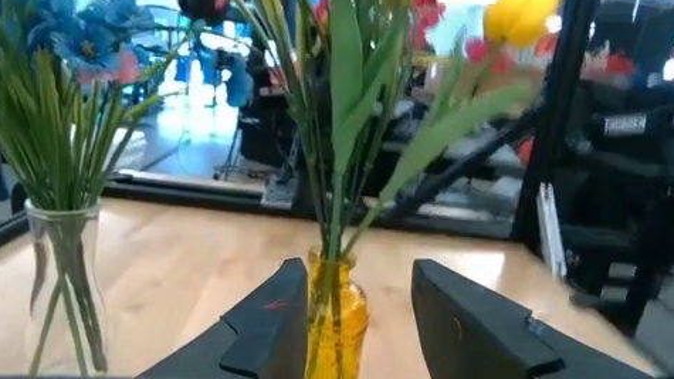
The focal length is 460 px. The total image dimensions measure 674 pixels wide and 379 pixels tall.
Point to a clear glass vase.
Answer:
(58, 288)

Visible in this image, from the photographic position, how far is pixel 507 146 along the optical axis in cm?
75.6

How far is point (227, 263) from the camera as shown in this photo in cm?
56.7

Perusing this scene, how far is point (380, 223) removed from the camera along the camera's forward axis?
774 mm

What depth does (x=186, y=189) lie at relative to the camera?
2.574ft

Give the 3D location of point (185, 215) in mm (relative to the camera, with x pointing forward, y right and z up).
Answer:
(708, -238, -40)

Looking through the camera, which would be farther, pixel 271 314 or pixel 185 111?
pixel 185 111

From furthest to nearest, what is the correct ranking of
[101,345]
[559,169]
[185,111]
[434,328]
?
[185,111] > [559,169] > [101,345] > [434,328]

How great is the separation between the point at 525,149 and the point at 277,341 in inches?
31.08

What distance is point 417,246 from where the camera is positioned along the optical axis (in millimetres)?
713

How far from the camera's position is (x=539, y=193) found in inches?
29.94

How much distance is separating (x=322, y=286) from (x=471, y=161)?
1.698 ft

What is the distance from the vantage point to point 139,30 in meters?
0.257

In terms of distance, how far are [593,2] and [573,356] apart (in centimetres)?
77.4

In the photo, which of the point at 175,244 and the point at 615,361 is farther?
the point at 175,244

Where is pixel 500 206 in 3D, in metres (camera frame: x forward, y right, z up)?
(0.836, 0.292, -0.031)

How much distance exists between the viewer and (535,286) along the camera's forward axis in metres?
0.628

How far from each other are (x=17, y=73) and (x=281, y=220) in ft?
1.703
